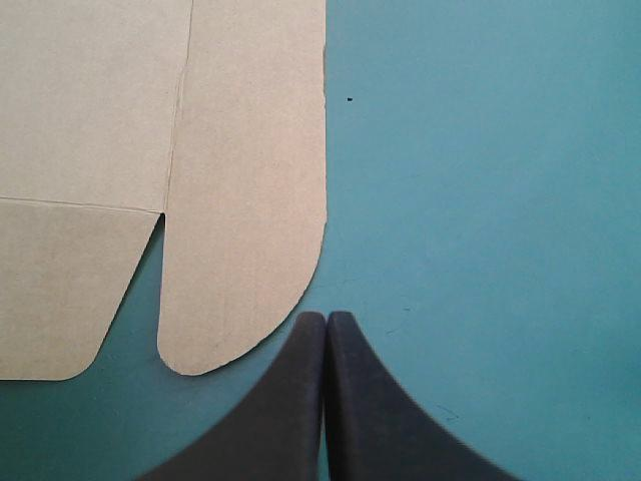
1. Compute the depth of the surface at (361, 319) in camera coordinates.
11.2 in
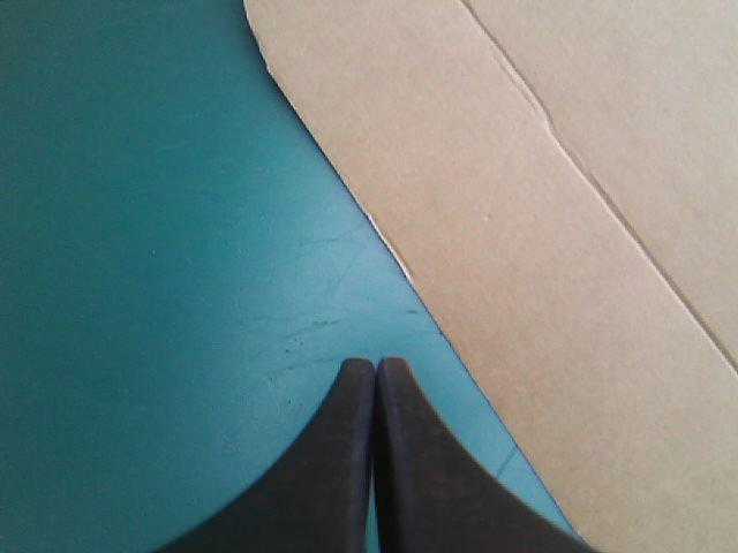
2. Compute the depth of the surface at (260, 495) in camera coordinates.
2.8 in
